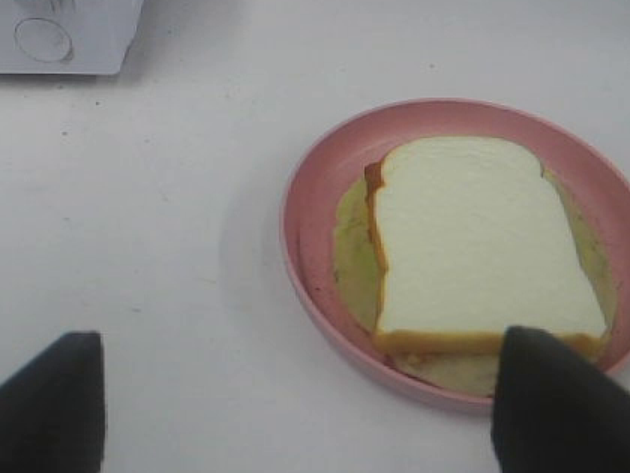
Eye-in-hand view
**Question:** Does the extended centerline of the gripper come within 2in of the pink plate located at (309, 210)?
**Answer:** No

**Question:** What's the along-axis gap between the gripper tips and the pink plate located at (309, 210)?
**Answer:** 12.3in

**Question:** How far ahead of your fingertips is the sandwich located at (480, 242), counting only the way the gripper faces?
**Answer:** 9.6in

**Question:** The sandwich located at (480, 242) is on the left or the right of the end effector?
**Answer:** Right

